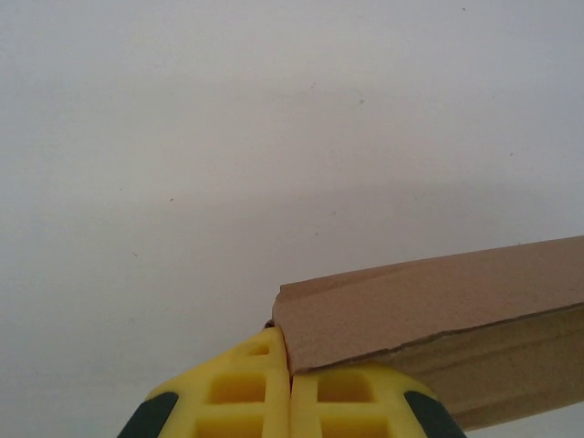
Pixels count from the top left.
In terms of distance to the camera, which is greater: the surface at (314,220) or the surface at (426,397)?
surface at (314,220)
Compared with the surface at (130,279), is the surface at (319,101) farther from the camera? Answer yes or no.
Yes.
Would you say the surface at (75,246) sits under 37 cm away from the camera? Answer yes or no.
Yes.
